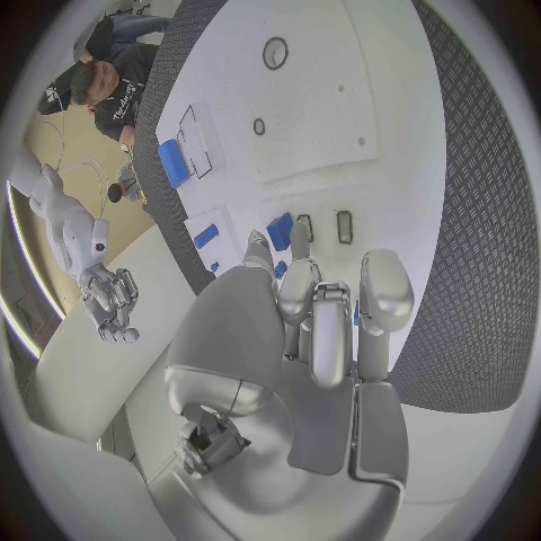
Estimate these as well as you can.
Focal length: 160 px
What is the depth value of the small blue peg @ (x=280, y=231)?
around 0.134 m
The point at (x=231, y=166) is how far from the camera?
around 0.159 m
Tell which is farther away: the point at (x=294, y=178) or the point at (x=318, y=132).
the point at (x=294, y=178)
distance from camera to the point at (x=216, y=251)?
around 0.260 m
